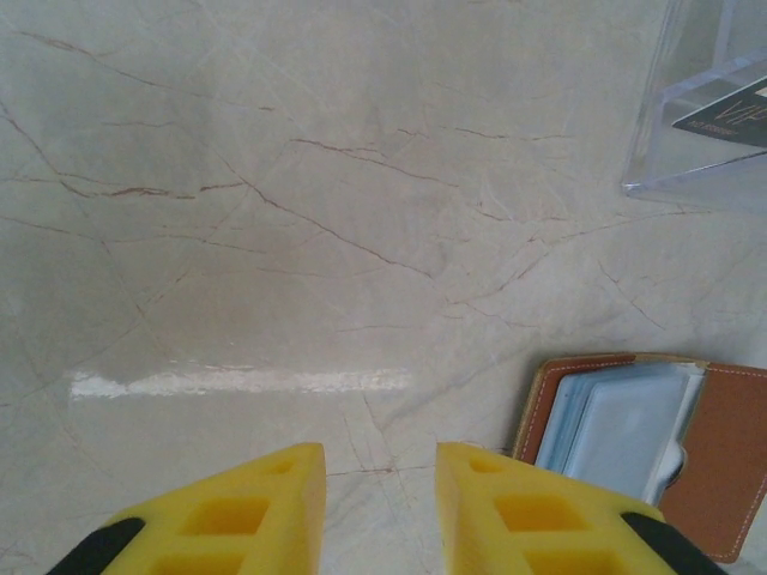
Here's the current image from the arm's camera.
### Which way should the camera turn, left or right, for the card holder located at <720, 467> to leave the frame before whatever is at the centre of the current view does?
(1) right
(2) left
(2)

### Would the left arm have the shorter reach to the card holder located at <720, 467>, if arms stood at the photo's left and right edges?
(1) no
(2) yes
(1)

